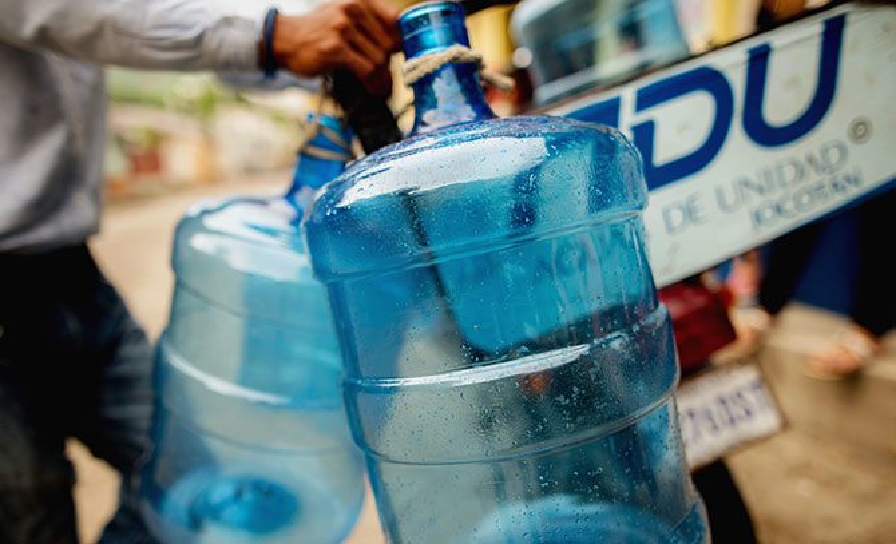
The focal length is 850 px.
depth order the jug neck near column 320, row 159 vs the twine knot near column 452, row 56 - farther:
the jug neck
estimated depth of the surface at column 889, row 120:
79.7 centimeters
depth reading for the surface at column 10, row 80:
82.8 centimeters
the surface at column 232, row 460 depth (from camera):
81.4 centimeters
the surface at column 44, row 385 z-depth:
89.2 centimeters
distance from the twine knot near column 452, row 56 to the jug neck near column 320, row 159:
18.7 centimeters
